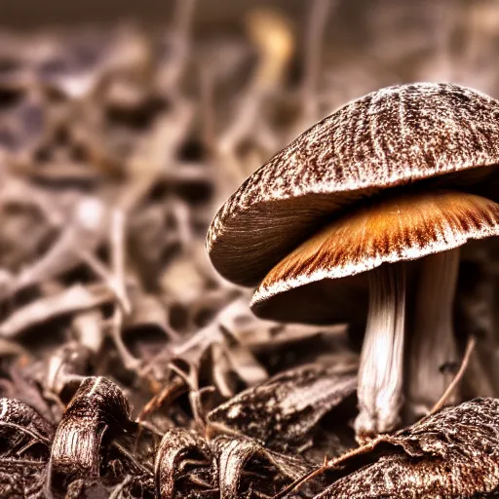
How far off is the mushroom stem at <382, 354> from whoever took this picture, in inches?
9.1 inches

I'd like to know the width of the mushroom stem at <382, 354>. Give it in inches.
0.4 inches

